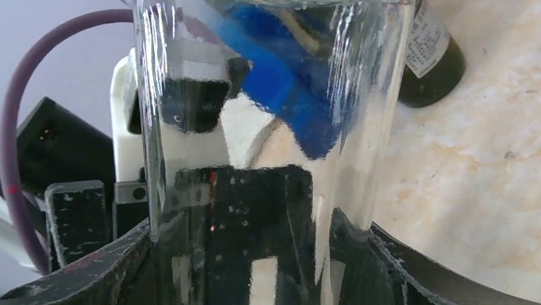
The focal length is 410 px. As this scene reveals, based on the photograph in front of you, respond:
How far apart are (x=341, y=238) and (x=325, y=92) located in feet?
0.121

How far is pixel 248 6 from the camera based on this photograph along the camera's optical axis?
0.249ft

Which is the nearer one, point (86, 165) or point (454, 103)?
point (86, 165)

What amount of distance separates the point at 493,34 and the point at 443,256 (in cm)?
21.4

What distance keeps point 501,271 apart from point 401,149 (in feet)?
0.478

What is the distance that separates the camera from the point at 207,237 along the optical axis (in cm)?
9.4

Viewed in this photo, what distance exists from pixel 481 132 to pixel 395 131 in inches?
3.39

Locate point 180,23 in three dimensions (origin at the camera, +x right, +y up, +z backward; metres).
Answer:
(-0.017, 0.025, -0.077)

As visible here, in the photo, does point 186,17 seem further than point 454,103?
No

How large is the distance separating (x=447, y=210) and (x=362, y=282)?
23.1cm

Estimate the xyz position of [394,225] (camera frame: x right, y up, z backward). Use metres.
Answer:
(0.102, -0.060, -0.331)

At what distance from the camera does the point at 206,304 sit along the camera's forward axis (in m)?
0.100

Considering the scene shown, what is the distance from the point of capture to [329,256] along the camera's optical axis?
9.9 cm

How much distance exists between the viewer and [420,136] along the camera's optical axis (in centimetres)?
36.3

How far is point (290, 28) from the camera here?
3.06 inches

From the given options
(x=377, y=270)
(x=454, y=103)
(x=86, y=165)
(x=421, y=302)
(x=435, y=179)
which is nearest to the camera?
(x=421, y=302)

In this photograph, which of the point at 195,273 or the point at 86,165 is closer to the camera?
the point at 195,273

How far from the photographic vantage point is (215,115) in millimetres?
84

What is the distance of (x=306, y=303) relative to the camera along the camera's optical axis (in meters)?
0.101

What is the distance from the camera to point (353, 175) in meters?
0.094

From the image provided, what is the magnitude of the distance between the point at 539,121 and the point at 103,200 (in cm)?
29.2

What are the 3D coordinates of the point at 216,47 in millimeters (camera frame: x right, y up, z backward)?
(-11, 21, -79)

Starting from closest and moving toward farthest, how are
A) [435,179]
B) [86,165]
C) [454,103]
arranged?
[86,165], [435,179], [454,103]
